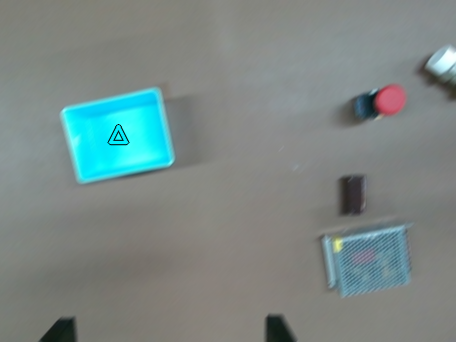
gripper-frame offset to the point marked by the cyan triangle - left: 11.1 cm; up: 14.1 cm; forward: 37.2 cm
